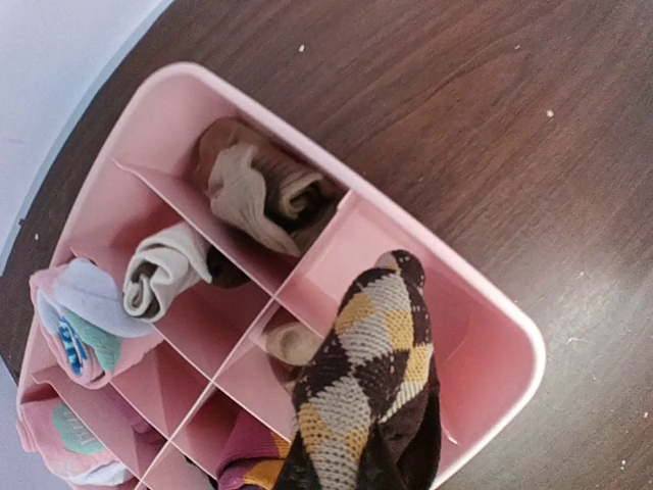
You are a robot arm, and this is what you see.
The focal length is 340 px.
- Is the argyle sock roll at (362,399) more in the foreground than point (419,302)? Return JSON.
- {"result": true}
- Please tell me the depth of point (520,204) as seen from the camera. (in centimetres) Return JSON.
- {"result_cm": 20.1}
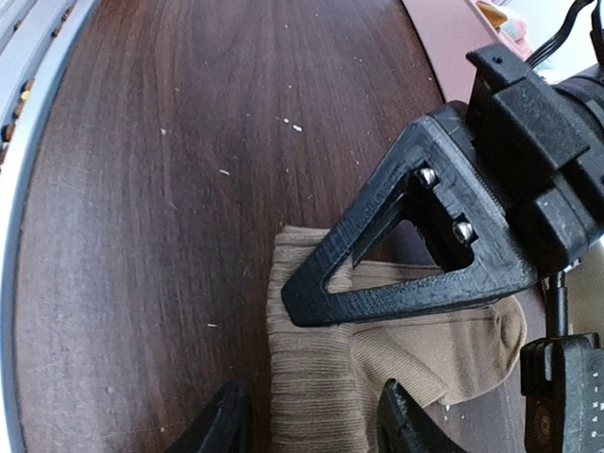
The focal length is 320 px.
- Is the ribbed cuff at (315,377) more in the foreground than point (464,386)? Return JSON.
- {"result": true}
- Please tell me the depth of point (490,212) as seen from the camera. (in centimetres) Return JSON.
- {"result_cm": 8.2}
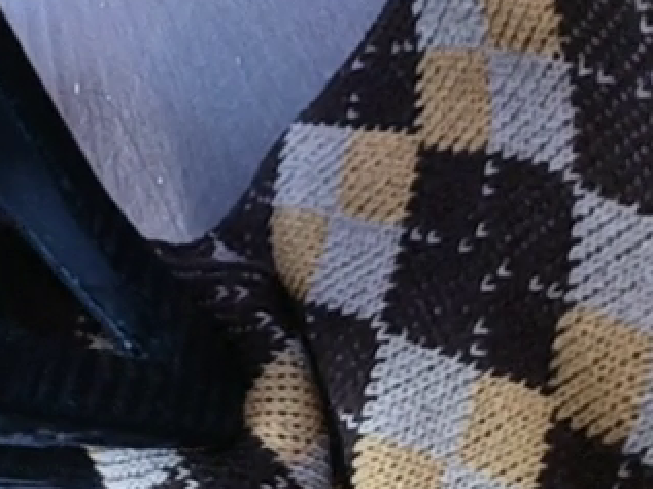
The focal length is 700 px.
- Please tell me the depth of the argyle sock at (553,238) as seen from the camera. (in centimetres) Return JSON.
- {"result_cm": 7.0}
